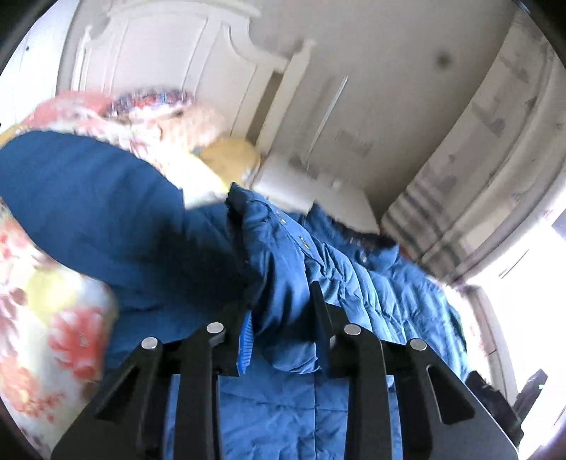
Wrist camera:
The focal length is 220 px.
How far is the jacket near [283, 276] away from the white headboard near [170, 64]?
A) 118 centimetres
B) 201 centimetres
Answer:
A)
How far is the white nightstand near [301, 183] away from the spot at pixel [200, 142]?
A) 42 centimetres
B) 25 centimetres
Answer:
A)
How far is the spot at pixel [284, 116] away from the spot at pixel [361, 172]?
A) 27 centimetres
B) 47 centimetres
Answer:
B)
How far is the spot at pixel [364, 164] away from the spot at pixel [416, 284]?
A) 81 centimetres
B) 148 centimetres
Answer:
A)
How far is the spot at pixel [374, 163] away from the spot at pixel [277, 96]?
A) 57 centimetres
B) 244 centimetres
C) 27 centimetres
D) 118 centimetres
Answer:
A)
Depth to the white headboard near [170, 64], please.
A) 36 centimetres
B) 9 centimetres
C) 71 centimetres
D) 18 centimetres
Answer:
C)
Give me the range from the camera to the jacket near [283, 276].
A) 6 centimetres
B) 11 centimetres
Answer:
B)
